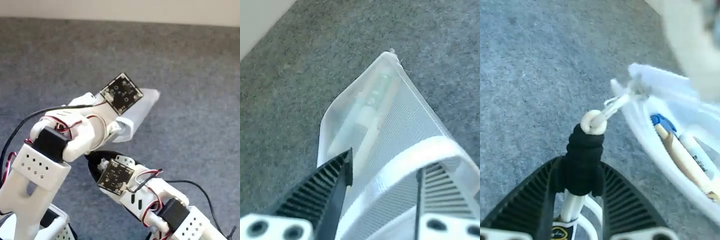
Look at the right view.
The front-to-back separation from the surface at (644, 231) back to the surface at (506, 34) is 0.228 metres.
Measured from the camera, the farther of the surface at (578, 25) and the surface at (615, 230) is the surface at (578, 25).
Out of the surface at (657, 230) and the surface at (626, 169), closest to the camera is the surface at (657, 230).
